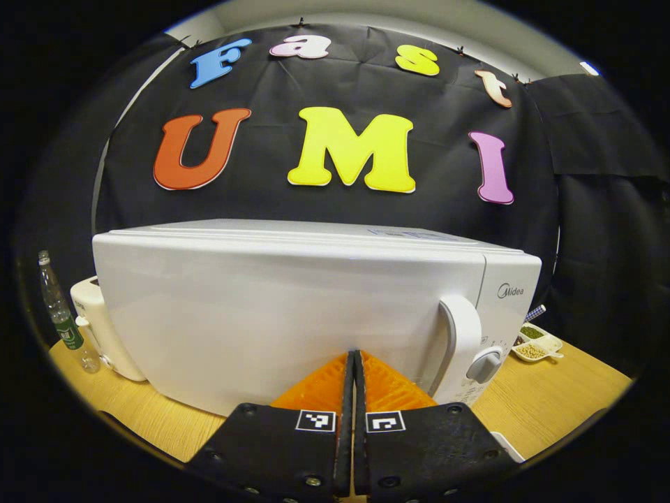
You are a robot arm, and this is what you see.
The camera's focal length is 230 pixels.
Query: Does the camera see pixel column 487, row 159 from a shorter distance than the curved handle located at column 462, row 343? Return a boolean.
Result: False
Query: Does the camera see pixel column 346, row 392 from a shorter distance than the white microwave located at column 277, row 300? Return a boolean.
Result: True
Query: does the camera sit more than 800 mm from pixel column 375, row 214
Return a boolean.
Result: False
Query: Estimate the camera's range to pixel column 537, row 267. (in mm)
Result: 125 mm
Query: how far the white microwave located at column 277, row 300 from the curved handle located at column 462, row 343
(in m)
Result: 0.108 m
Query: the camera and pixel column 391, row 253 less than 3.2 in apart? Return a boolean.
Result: False
